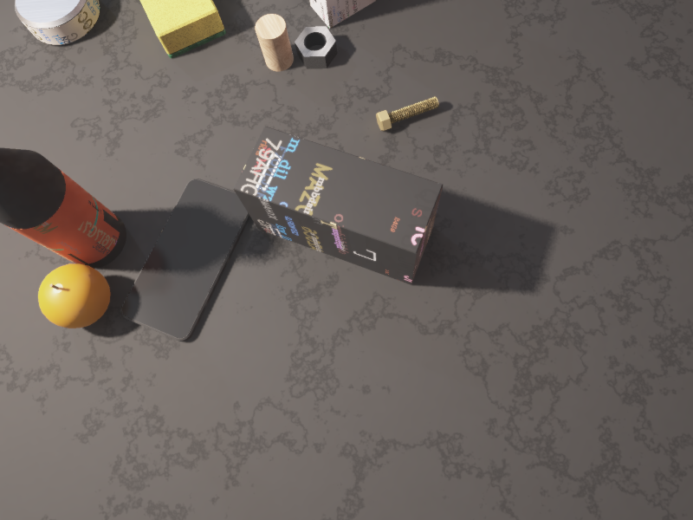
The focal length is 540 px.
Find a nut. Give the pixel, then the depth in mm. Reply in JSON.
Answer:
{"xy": [312, 40], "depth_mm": 589}

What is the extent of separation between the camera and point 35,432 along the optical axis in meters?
0.488

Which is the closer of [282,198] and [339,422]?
[282,198]

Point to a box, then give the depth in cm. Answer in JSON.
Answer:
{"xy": [339, 204], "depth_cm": 43.4}

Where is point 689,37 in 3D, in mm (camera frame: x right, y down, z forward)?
(362, -235, 568)

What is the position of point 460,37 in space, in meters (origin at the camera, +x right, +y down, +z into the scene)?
(0.125, -0.243, 0.587)

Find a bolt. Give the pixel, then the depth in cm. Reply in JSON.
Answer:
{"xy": [404, 113], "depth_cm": 54.8}

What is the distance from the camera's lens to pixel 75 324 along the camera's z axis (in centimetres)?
48.2

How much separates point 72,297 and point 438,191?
0.329 meters

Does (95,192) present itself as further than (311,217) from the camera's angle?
Yes

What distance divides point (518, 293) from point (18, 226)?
42.9 centimetres

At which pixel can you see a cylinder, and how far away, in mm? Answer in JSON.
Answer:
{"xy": [275, 42], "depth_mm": 547}

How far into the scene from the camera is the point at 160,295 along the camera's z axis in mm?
512

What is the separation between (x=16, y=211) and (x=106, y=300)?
0.119 metres

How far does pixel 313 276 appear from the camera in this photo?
51.5 cm

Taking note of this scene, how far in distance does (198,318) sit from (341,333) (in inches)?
5.32

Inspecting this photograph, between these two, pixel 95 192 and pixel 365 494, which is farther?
pixel 95 192

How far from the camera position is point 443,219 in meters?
0.524

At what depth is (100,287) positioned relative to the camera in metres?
0.488

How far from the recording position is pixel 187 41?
593 mm

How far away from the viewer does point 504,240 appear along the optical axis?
513mm
